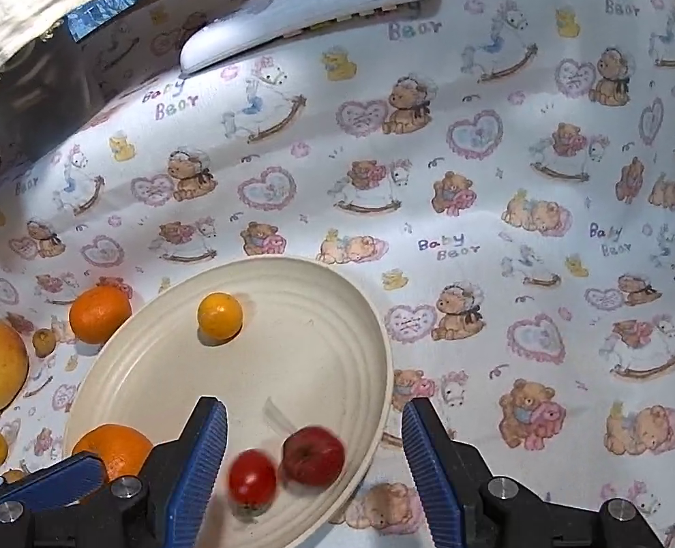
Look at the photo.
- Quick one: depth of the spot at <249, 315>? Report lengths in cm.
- 25.1 cm
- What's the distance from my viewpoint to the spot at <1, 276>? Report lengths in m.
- 0.273 m
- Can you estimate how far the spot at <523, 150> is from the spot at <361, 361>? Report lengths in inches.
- 6.4 in
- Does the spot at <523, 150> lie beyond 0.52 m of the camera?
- No
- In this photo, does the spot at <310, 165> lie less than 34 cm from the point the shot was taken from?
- Yes
